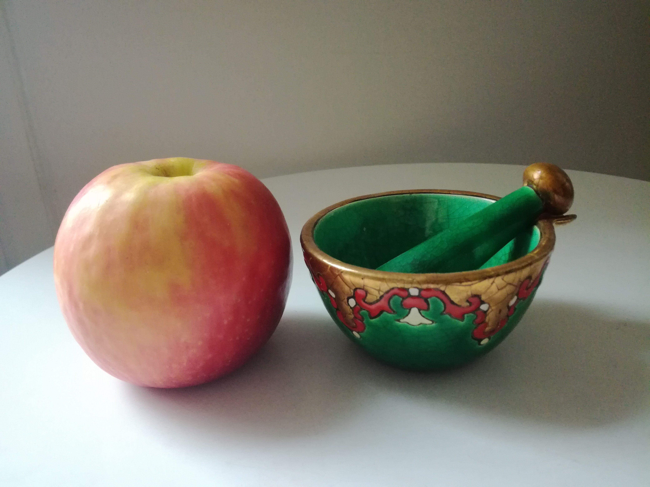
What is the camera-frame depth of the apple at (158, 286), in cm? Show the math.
Edges: (54, 272), (291, 272)
True size across the line of sight ~ 8.4 cm
Size in pixels = 291 - 54 = 237 px
Focal length ~ 510 px
Distance from the camera = focal length * true size / size in pixels = 510 * 8.4 / 237 = 18.1 cm
